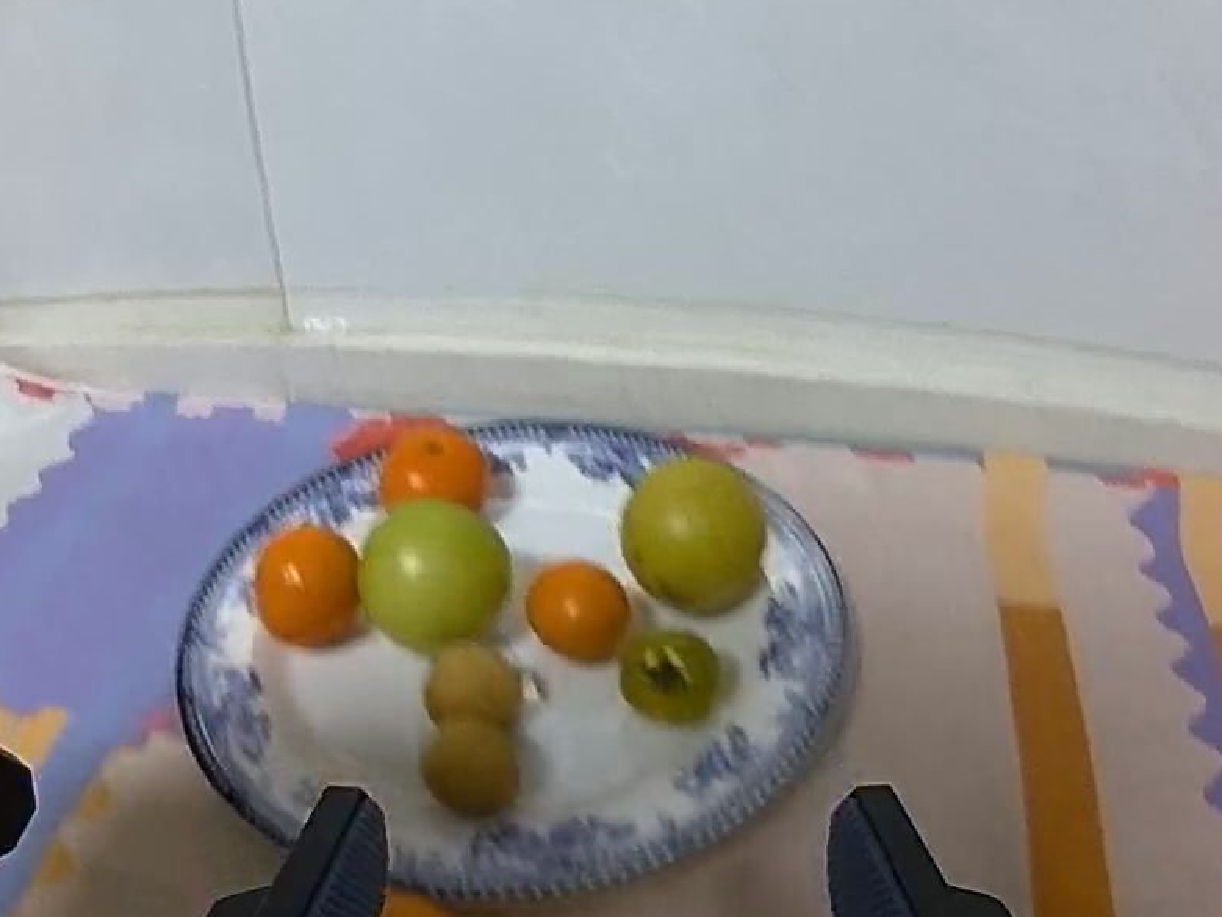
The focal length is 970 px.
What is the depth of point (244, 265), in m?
0.409
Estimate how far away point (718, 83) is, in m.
0.321
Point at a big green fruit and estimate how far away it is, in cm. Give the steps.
Location: (432, 565)
Edges: (366, 541), (500, 609)
Span in the image = √((500 - 366)² + (609 - 541)²) = 150 px
Physical span ≈ 4.7 cm
Depth = focal length × physical span / span in the image = 970 × 4.7 / 150 = 30.4 cm
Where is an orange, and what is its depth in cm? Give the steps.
Location: (310, 565)
Edges: (305, 526), (305, 645)
Span in the image = 645 - 526 = 119 px
Physical span ≈ 3.8 cm
Depth = focal length × physical span / span in the image = 970 × 3.8 / 119 = 31.0 cm
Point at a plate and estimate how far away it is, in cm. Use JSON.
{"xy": [623, 792], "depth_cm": 25.9}
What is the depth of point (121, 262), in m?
0.418
